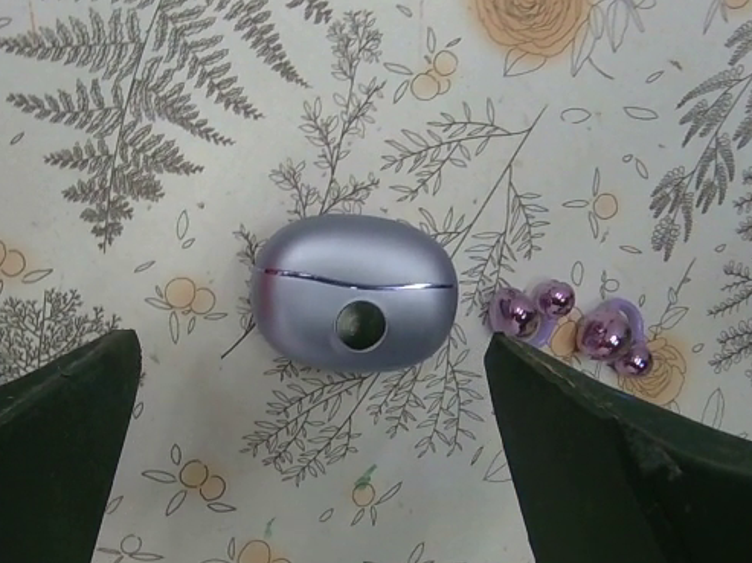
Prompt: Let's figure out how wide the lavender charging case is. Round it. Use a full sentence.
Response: The estimated width of the lavender charging case is 6cm.

